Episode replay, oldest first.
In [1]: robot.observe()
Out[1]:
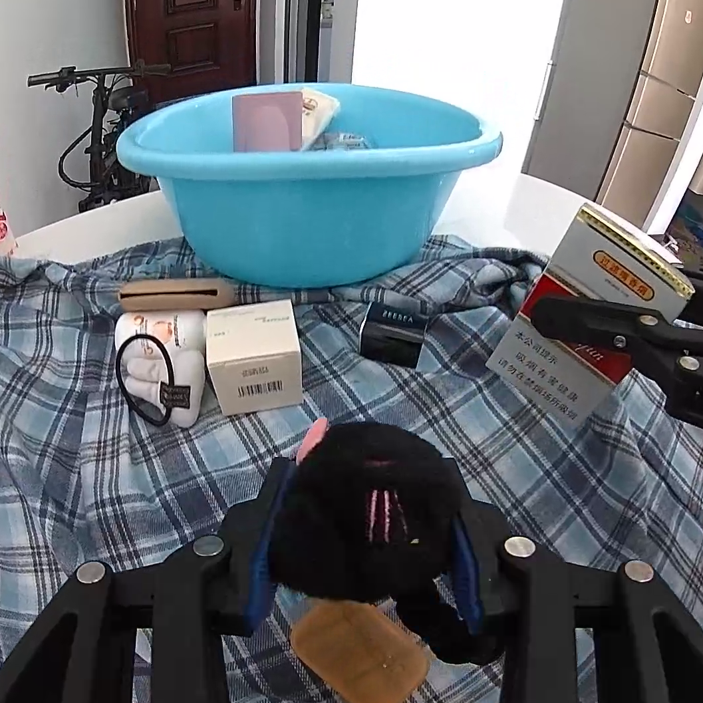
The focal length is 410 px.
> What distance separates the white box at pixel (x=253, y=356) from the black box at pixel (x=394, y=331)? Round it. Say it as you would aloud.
four inches
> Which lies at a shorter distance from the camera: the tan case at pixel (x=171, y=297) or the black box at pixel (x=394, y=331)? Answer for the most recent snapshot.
the tan case
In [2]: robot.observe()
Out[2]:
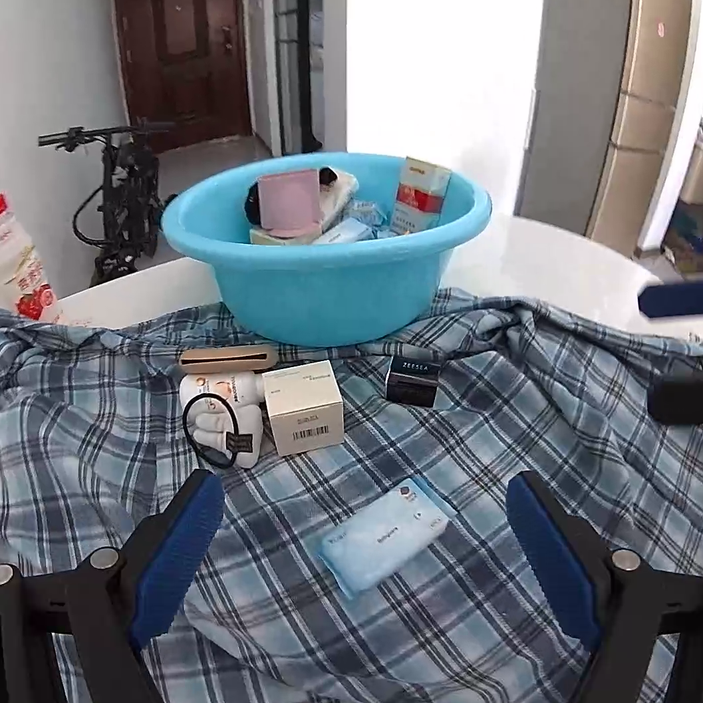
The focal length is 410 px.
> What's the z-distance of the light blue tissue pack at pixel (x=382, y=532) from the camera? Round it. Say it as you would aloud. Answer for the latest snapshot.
nine inches
